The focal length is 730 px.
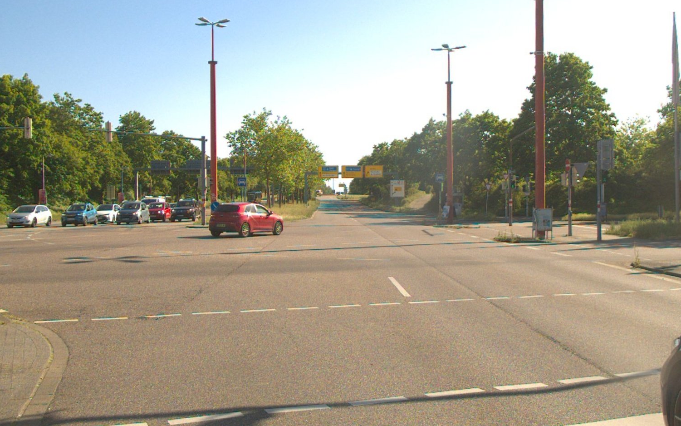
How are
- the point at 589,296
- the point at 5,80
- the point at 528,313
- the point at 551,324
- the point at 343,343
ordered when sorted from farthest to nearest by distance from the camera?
1. the point at 5,80
2. the point at 589,296
3. the point at 528,313
4. the point at 551,324
5. the point at 343,343

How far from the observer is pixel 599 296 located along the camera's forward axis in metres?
12.7

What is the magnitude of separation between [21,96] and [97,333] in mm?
60658

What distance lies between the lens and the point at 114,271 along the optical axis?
1623cm

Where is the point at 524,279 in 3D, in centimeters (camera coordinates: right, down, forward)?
(376, 130, 1509)

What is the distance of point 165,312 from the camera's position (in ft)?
34.7

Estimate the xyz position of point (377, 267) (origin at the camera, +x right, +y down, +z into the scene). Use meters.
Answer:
(0.88, 1.24, 17.51)

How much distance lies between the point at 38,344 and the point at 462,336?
16.0 feet

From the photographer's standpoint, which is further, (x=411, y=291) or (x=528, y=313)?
(x=411, y=291)

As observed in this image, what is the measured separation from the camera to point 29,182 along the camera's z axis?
7135cm

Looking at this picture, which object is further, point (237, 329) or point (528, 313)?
point (528, 313)

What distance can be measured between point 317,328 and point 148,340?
6.93ft

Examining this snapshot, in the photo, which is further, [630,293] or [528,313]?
[630,293]

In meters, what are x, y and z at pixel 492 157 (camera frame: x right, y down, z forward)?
(15.27, -5.29, 73.75)

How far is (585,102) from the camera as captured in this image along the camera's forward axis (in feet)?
211

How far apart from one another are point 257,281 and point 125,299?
3.09m

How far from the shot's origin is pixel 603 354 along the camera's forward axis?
7.73 m

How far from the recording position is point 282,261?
739 inches

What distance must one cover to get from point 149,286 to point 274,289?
2.34 meters

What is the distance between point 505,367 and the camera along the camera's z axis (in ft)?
23.5

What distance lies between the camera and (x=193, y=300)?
38.1ft

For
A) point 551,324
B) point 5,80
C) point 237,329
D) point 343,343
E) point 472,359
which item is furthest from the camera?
point 5,80

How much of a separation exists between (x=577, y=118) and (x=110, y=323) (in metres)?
61.0
